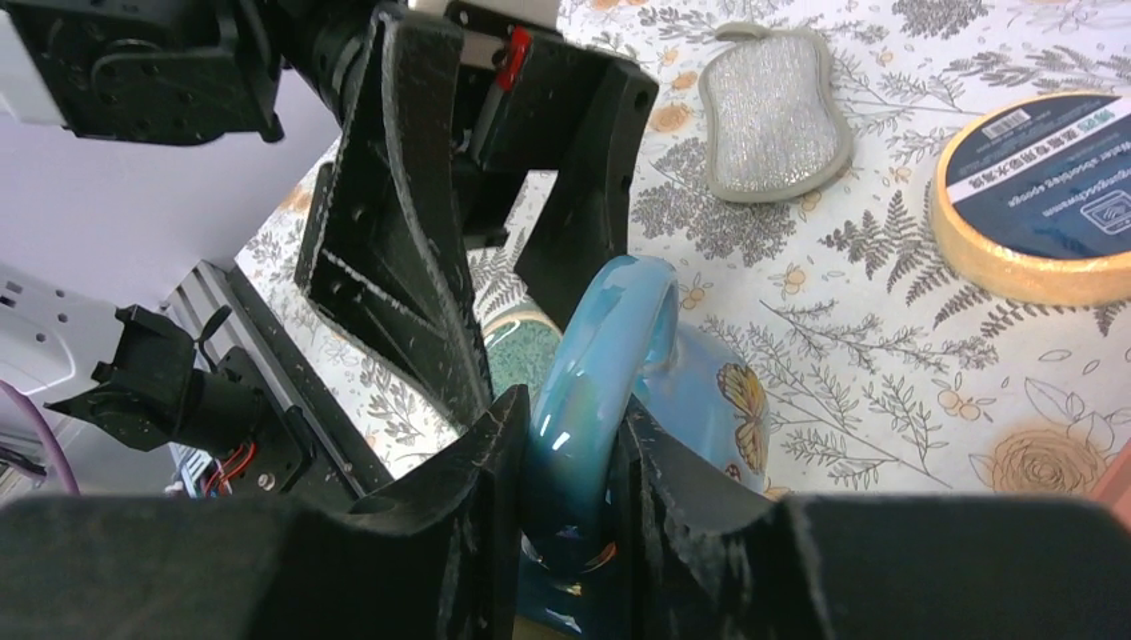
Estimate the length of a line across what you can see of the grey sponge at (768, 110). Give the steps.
True size ≈ 8.7 cm
Endpoints: (705, 116), (837, 104)
Apparent size = √((837 − 705)² + (116 − 104)²) = 133 px
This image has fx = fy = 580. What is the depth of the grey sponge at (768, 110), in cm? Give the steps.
Depth = focal length × true size ÷ apparent size = 580 × 8.7 ÷ 133 = 37.9 cm
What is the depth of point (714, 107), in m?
0.418
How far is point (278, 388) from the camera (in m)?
0.527
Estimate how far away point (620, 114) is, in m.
0.214
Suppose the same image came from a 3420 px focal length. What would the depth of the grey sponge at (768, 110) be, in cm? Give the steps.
Depth = focal length × true size ÷ apparent size = 3420 × 8.7 ÷ 133 = 223.7 cm
